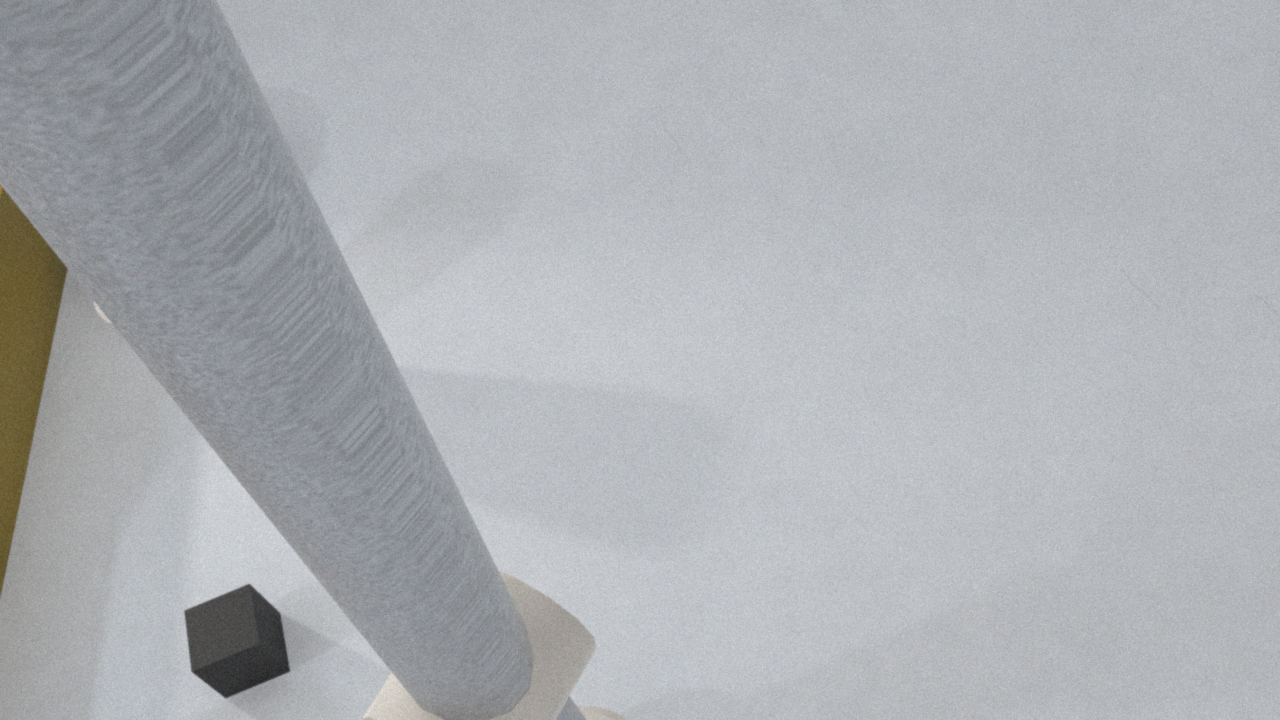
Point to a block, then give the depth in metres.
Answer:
(236, 641), 0.652 metres

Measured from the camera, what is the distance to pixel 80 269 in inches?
8.92

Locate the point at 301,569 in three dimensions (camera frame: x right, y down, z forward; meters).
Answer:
(-0.183, 0.113, 0.712)

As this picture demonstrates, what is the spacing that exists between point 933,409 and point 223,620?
37.6 centimetres

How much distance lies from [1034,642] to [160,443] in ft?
1.666

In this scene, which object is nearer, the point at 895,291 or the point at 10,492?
the point at 895,291

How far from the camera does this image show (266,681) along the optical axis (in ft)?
2.220

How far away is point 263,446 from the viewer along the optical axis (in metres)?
0.276

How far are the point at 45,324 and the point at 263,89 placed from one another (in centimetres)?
23.3

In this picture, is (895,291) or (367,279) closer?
(895,291)

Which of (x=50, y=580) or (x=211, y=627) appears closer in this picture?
(x=211, y=627)

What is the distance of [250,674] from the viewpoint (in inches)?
26.26

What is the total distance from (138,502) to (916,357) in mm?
450

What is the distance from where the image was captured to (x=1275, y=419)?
2.082 feet

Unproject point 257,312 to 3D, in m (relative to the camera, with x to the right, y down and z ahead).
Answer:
(-0.070, -0.009, 0.242)

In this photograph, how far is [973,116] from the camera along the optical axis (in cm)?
79.1

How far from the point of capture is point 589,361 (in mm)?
749

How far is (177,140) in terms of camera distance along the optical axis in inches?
8.10
